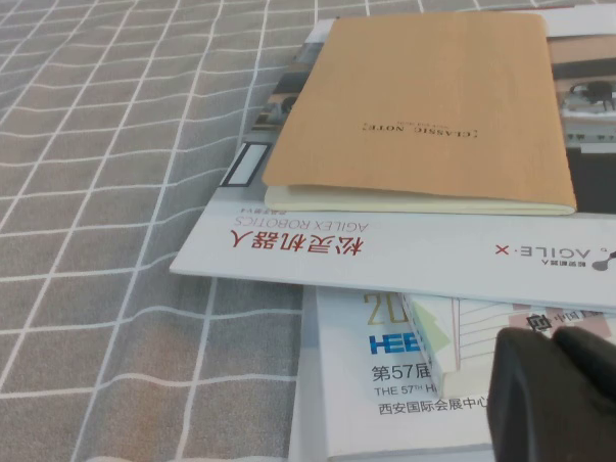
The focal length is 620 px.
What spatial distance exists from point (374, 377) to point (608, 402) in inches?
6.37

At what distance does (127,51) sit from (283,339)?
38.3 cm

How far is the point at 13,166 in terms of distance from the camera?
0.438 m

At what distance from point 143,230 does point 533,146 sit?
21.7 centimetres

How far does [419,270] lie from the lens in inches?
10.30

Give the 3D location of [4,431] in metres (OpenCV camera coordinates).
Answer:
(-0.131, 0.087, 0.267)

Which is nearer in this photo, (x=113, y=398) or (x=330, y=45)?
(x=113, y=398)

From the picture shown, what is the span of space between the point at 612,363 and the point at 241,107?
0.391 metres

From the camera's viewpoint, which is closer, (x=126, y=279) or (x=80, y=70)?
(x=126, y=279)

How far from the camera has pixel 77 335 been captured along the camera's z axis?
1.002 feet

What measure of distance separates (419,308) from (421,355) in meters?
0.019

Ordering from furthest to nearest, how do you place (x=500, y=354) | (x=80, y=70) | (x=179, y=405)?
(x=80, y=70) → (x=179, y=405) → (x=500, y=354)

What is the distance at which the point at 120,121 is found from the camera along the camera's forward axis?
0.467 meters

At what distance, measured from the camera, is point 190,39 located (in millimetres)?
568

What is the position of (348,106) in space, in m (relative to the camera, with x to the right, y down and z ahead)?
(0.023, -0.069, 0.344)

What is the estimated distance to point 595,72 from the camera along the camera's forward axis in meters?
0.368

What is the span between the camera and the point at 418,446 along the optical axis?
0.711 feet

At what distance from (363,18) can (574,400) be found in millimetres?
393

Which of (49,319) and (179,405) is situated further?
(49,319)

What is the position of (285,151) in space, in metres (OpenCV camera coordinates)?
(-0.011, -0.040, 0.314)

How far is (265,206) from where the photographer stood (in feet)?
1.012

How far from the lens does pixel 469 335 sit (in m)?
0.236

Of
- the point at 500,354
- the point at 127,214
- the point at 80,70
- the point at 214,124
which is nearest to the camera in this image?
the point at 500,354
